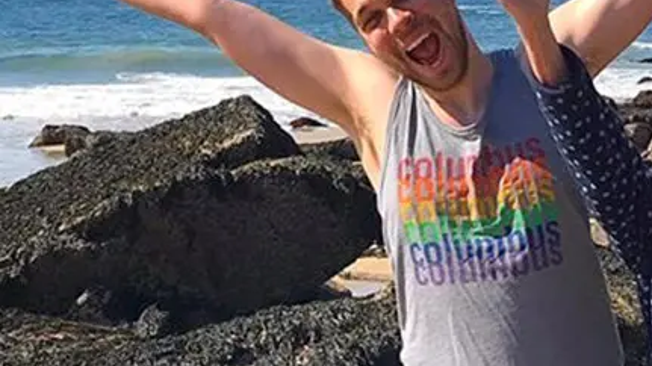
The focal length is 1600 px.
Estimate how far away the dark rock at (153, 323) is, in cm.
822.7
